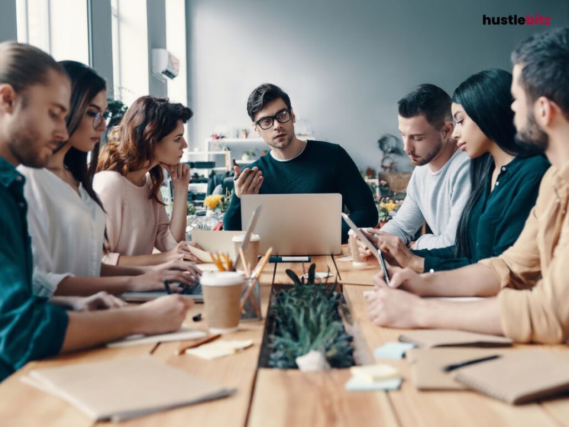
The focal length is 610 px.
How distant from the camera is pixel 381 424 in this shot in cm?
82

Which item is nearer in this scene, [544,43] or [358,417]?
[358,417]

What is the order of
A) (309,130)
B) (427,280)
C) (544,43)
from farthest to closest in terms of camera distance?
1. (309,130)
2. (427,280)
3. (544,43)

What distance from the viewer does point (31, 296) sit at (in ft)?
3.62

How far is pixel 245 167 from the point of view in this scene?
2.72 m

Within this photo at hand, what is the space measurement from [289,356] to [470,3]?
1033 cm

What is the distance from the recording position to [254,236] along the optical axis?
1929 mm

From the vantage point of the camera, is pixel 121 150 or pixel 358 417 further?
pixel 121 150

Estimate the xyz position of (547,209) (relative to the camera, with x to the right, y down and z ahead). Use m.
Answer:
(0.58, -0.01, 1.35)

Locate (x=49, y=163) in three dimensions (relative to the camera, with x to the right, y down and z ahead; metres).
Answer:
(-0.68, -0.14, 1.76)

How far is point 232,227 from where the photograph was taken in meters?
2.80

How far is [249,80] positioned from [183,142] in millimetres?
7788

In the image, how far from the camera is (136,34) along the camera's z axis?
23.9 feet

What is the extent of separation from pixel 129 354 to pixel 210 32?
9653mm

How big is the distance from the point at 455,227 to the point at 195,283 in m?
1.21

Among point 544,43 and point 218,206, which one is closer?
point 544,43

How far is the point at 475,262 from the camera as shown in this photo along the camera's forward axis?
79.0 inches

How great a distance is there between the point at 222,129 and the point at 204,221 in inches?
248

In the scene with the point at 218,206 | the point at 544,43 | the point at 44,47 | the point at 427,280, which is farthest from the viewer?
the point at 44,47

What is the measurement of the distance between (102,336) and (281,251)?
1.22m

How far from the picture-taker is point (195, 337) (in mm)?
1203

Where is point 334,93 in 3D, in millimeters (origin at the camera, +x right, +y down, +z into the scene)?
(843, -2007, 10211)

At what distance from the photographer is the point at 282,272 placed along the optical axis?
1.98 meters
